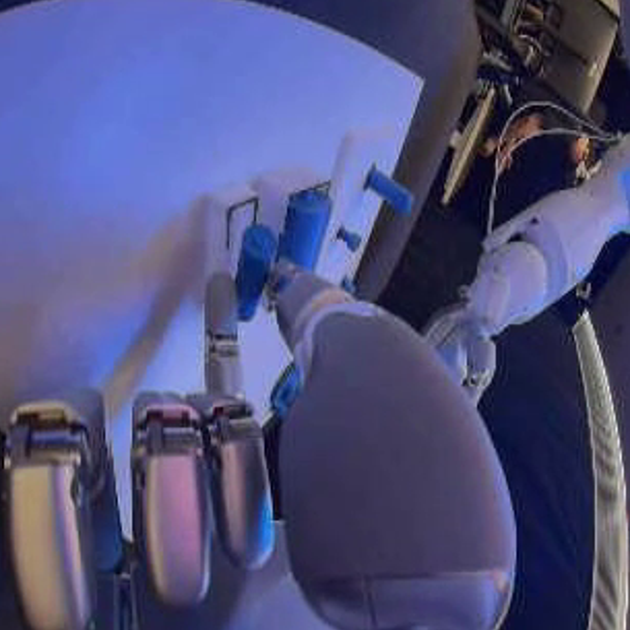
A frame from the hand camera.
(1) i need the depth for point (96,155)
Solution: ~6.4 centimetres
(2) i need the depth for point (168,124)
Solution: ~8.2 centimetres
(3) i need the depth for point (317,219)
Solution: ~14.5 centimetres
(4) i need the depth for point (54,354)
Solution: ~7.4 centimetres
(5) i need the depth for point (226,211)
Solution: ~11.2 centimetres
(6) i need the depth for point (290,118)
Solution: ~13.3 centimetres
